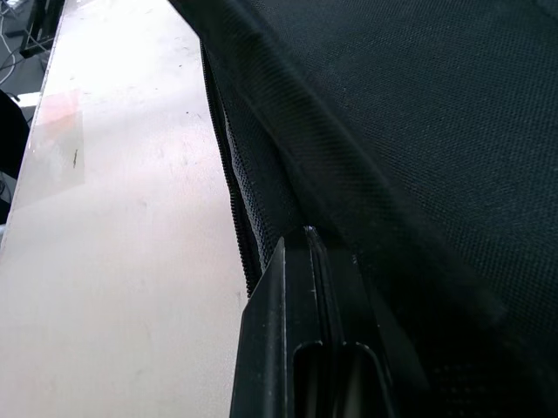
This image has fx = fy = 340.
Operator: Is the spot at (25, 179) further back in the scene than the spot at (60, 259)?
(1) Yes
(2) No
Robot: 1
Operator: Is the spot at (166, 254) further back in the scene than the spot at (47, 143)?
(1) No
(2) Yes
Robot: 1
Operator: Is the spot at (17, 246) further back in the scene than the spot at (140, 115)?
(1) Yes
(2) No
Robot: 2
Operator: How far away does the spot at (158, 262) sit from the point where this was shot?
(1) 6.0 in
(2) 3.9 in
Robot: 1
